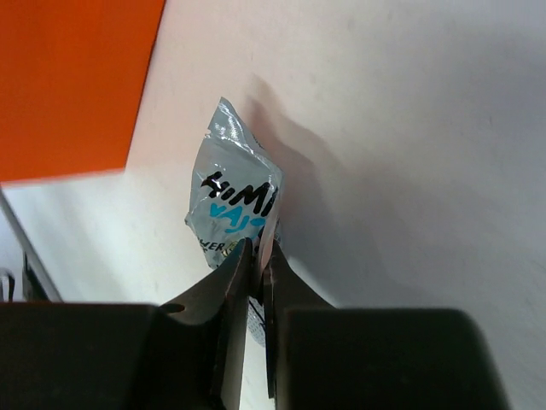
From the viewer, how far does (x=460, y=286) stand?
0.112 meters

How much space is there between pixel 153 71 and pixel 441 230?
0.583ft

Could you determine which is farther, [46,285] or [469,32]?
[46,285]

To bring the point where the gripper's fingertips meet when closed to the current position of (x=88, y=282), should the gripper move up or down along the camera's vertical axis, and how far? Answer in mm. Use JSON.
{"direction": "down", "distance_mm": 59}

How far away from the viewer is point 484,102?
0.319 ft

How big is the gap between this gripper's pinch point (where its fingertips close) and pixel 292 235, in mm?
17

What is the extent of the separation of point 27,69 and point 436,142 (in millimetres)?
183

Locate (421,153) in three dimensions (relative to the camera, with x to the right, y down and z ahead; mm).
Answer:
(50, -19, 111)

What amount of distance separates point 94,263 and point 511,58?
34.8 centimetres

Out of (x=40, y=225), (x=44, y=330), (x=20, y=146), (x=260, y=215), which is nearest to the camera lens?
(x=44, y=330)

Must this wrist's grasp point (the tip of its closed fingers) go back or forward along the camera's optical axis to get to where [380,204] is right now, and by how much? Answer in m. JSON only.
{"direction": "back", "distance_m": 0.025}

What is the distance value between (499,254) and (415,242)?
25 millimetres

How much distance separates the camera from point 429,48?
103 millimetres

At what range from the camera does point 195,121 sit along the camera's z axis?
182mm

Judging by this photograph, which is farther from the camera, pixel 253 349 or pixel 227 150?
pixel 253 349

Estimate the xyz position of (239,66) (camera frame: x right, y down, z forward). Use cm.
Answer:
(-1.6, -6.7, 15.4)

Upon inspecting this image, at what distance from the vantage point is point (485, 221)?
0.339 ft

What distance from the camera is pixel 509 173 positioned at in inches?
3.81

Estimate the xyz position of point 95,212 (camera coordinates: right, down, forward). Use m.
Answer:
(-0.158, 0.002, 0.296)

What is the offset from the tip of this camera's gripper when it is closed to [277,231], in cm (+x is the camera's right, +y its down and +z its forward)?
(0.8, -0.7, 0.5)

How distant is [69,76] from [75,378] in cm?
18.7

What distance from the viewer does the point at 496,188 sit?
0.099m

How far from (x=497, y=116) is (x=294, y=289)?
3.02 inches

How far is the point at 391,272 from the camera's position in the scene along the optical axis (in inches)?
5.01

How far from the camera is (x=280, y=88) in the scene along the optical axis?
0.142 meters

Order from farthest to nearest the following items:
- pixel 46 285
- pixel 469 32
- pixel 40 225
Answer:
pixel 46 285, pixel 40 225, pixel 469 32

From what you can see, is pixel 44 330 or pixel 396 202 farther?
pixel 396 202
